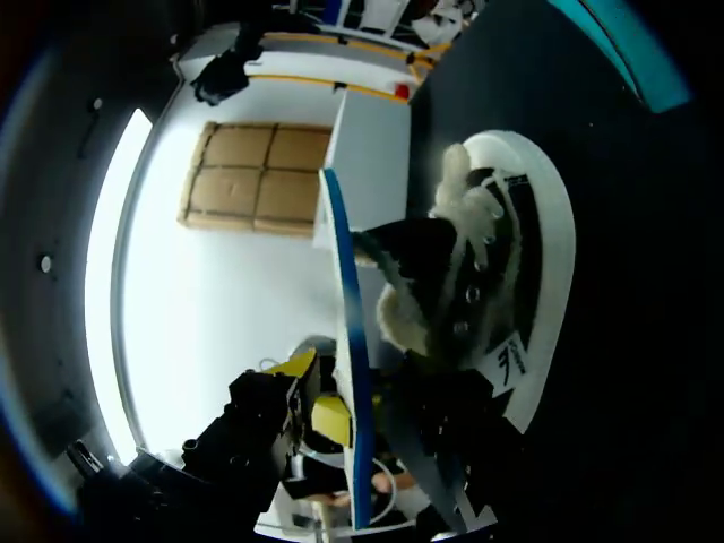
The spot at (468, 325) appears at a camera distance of 11 centimetres.
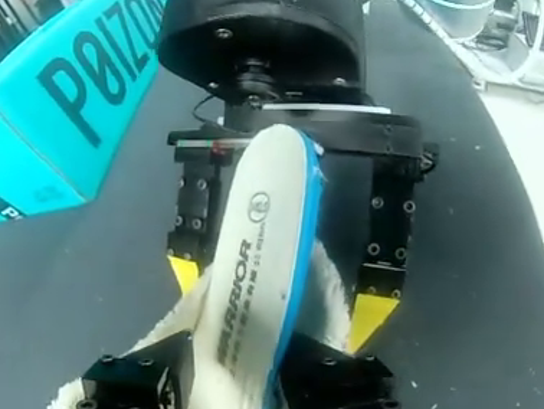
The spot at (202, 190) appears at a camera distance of 15 centimetres.
